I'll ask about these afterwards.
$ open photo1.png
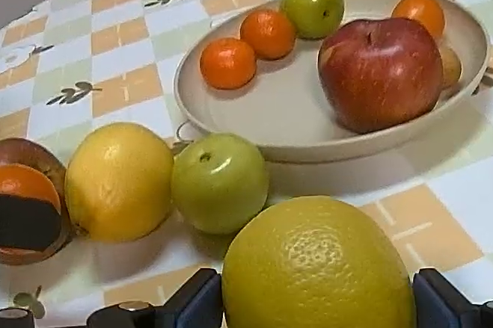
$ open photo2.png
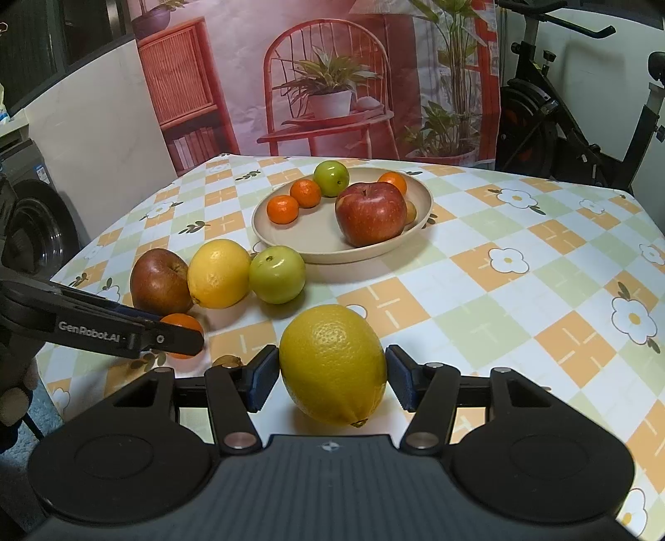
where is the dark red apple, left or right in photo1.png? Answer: Right
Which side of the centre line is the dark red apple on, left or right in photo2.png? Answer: Left
